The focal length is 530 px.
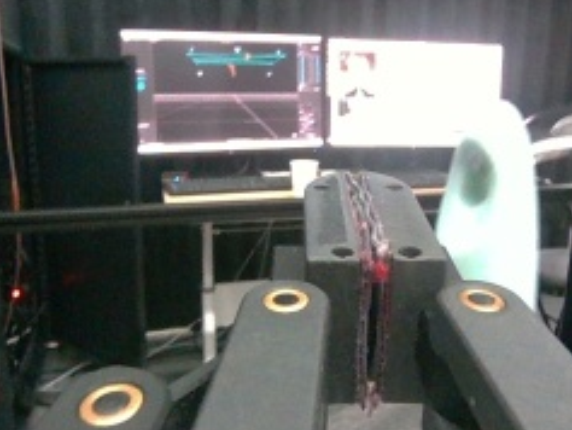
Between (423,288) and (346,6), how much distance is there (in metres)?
2.071

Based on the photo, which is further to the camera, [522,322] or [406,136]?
[406,136]

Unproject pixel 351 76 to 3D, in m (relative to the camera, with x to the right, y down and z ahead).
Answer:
(0.201, -0.426, 1.592)

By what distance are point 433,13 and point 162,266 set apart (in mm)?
1475

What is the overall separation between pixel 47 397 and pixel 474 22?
2130mm

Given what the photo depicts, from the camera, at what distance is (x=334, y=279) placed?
0.267ft

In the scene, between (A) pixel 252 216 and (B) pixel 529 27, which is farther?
(B) pixel 529 27

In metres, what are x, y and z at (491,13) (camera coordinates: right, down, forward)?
(0.855, -0.840, 2.125)

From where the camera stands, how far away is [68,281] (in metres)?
1.846

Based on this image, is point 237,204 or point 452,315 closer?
point 452,315

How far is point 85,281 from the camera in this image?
1776 mm

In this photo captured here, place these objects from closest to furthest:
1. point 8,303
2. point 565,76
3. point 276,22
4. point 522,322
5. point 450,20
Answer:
point 522,322
point 8,303
point 276,22
point 450,20
point 565,76

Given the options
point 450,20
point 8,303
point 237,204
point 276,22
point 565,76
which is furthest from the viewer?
point 565,76

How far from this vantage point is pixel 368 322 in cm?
8.4

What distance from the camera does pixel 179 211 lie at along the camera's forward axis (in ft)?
3.482

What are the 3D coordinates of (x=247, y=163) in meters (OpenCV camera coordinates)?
(-0.117, -0.161, 1.623)

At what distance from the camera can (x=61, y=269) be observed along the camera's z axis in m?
1.864

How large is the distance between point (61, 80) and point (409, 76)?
1080 mm

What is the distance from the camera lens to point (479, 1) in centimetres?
210.0

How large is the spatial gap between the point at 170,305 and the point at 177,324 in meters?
0.088

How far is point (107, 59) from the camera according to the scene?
145.7cm

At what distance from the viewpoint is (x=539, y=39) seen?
220.0 centimetres

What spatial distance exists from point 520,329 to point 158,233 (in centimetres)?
204.3
